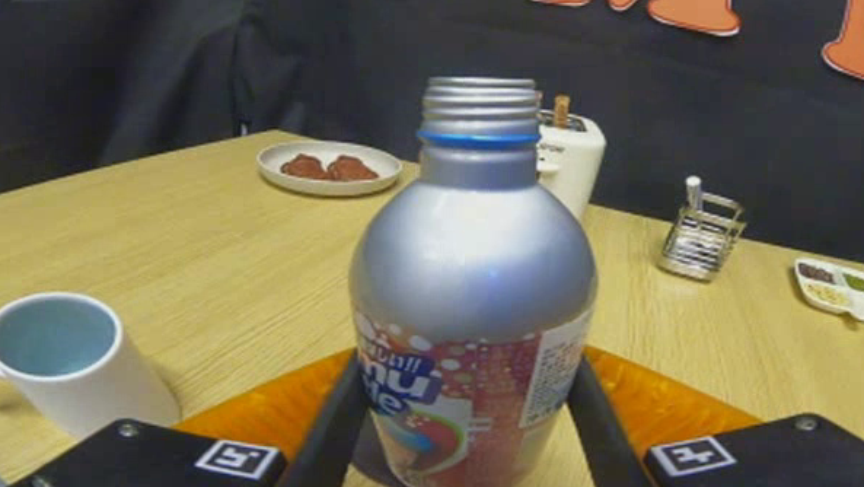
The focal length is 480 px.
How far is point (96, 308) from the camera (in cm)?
16.6
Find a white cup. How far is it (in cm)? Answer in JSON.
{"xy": [70, 362], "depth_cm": 16.9}
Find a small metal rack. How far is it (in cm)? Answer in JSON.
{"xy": [701, 238], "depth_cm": 49.7}
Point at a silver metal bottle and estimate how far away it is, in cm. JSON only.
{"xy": [471, 289], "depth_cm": 9.3}
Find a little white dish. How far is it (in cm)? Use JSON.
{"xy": [845, 289], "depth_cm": 46.8}
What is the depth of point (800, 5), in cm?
53.4
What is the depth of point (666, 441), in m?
0.080
